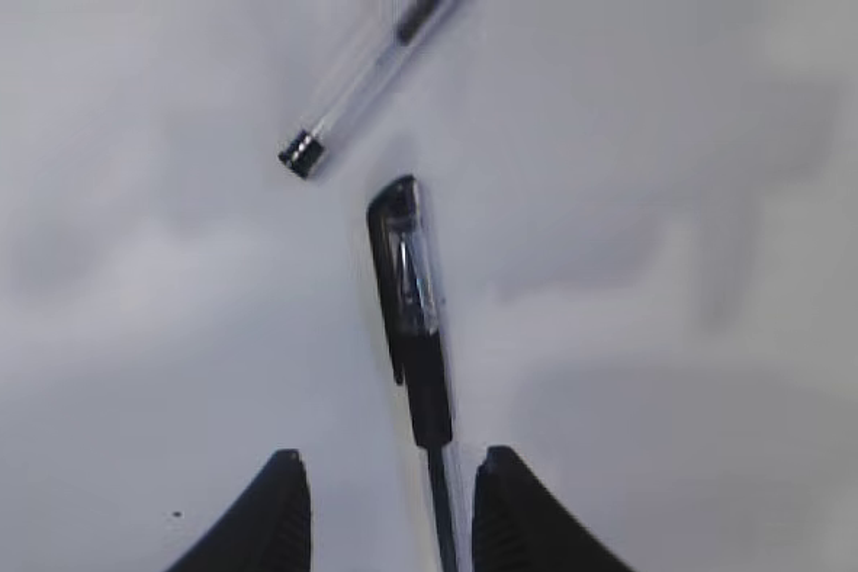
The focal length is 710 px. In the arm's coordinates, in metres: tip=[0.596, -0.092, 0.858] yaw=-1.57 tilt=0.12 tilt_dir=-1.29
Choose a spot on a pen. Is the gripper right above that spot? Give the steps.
Pen: at (366, 73)
Spot straight below the gripper: (353, 324)
Offset right in the image ~ 0.004 m
Offset up in the image ~ 0.060 m
Image right, in the arm's axes = (cos(yaw), sin(yaw)) = (cos(-1.57), sin(-1.57)) = (0.001, -1.000)
Image up, in the arm's axes = (-sin(yaw), cos(yaw)) = (1.000, 0.001)
Move = offset right * image right + offset up * image up = 0.004 * (0.001, -1.000) + 0.060 * (1.000, 0.001) = (0.060, -0.004) m
Goal = tip + move = (0.596, -0.092) + (0.060, -0.004) = (0.656, -0.096) m
Length of the move = sqrt(0.060**2 + (-0.004)**2) = 0.060 m
Lined up (within 0.02 m)? 0.060 >= 0.02, so no
